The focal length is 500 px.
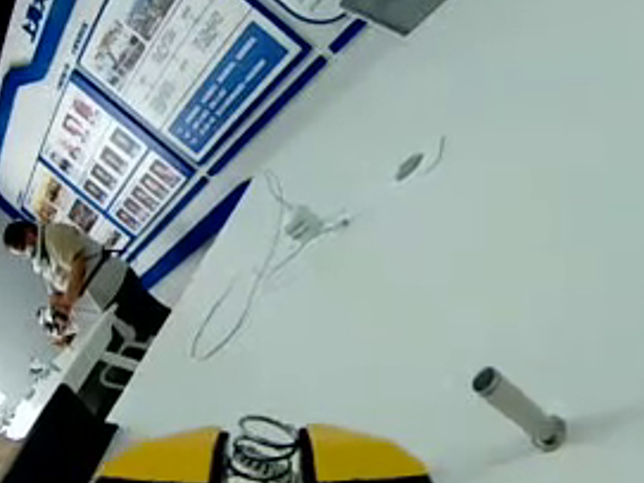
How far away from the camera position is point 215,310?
30.55 inches

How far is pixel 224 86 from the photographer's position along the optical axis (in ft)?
8.704

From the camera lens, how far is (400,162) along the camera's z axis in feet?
1.889

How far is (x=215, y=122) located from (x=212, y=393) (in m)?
2.527

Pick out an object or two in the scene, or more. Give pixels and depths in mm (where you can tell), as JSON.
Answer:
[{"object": "short pin", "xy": [516, 410], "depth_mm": 185}, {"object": "spring", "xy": [262, 465]}]

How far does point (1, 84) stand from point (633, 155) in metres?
4.023

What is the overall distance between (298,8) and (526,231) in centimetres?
219.2

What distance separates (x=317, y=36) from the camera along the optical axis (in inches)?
89.93

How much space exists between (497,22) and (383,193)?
301 millimetres

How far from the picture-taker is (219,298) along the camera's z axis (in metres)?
0.795

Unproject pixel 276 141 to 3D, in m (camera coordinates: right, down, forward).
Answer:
(-0.258, -0.576, 2.840)

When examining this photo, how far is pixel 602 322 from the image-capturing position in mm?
215

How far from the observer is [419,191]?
1.583 feet

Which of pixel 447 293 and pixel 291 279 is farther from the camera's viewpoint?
pixel 291 279

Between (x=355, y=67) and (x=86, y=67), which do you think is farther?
(x=86, y=67)

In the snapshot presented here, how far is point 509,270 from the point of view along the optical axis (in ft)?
0.986

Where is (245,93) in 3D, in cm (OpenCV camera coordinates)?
(-41.3, -81.1, 264.9)

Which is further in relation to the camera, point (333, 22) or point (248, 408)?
point (333, 22)
